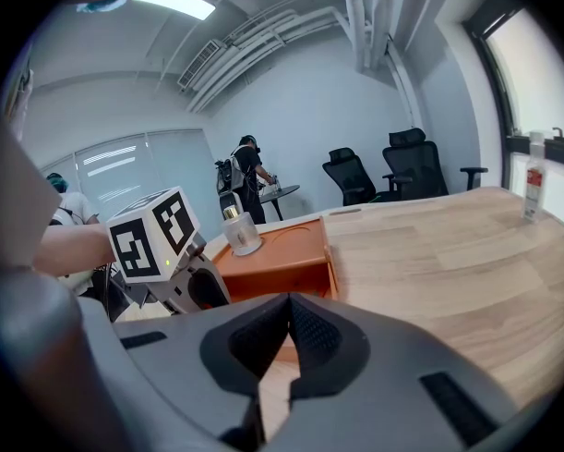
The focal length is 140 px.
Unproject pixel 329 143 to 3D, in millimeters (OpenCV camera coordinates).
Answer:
(631, -1117, 1661)

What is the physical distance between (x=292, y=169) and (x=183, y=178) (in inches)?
67.76

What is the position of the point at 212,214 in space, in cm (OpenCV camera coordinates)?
(-119.8, -18.9, 227.6)

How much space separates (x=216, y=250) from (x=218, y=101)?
2971 mm

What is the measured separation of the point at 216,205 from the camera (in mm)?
2356

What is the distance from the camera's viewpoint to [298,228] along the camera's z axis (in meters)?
0.31

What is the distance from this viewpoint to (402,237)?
24.4 centimetres

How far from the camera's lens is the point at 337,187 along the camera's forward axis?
1.89m

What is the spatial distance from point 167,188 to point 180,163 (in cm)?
46.4

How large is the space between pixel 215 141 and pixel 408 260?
10.133ft

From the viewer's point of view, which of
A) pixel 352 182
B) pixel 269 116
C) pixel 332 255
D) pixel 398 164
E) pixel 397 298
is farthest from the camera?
pixel 269 116

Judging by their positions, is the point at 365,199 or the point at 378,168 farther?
the point at 378,168

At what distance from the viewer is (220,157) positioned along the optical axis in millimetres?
2402

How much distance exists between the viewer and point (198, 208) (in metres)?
2.07

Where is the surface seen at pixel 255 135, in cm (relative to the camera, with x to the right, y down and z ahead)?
(-44.9, -147.5, 202.0)

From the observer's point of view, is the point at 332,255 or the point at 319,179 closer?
the point at 332,255

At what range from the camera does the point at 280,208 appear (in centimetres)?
246.6

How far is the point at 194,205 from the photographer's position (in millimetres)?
2019

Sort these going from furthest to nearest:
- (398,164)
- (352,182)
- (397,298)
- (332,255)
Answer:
(352,182) > (398,164) > (332,255) > (397,298)

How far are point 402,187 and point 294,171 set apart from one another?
1.60 metres

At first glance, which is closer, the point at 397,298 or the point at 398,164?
the point at 397,298

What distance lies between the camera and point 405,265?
183 millimetres

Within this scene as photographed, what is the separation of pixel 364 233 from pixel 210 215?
2406 millimetres
